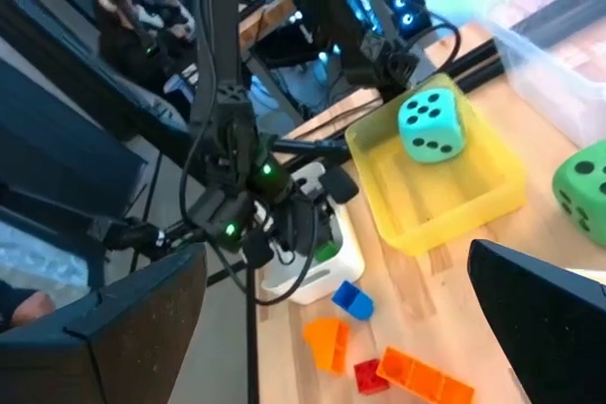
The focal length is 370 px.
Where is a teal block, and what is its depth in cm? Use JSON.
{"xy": [430, 127], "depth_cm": 50.8}
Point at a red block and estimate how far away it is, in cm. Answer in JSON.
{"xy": [373, 385], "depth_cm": 41.7}
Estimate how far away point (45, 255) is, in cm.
235.1
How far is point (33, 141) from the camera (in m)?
2.58
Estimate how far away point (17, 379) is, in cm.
4.5
